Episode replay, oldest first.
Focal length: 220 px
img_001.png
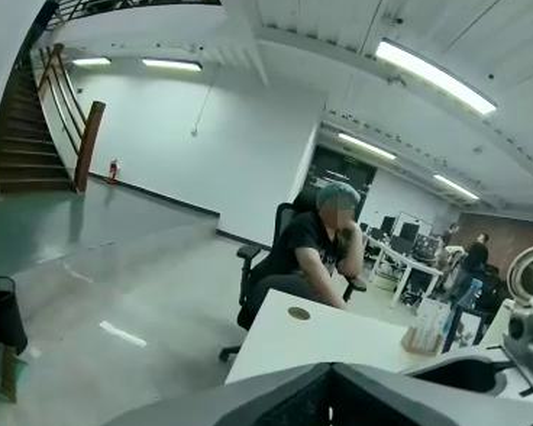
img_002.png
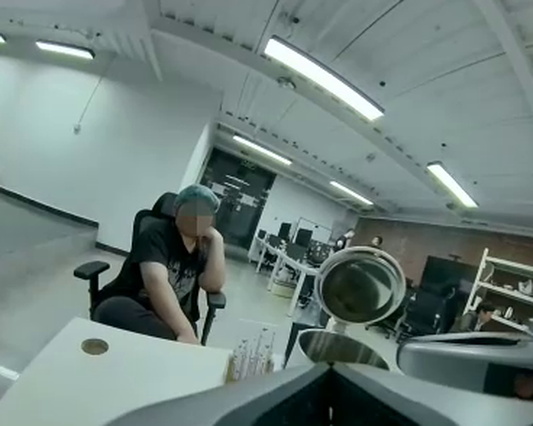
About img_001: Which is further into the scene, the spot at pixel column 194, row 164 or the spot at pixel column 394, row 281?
spot at pixel column 194, row 164
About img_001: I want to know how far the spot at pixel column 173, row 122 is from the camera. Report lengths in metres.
3.97
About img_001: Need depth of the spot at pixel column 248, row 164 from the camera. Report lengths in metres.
3.78
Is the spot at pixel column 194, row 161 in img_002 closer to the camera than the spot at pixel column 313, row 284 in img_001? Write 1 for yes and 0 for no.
0
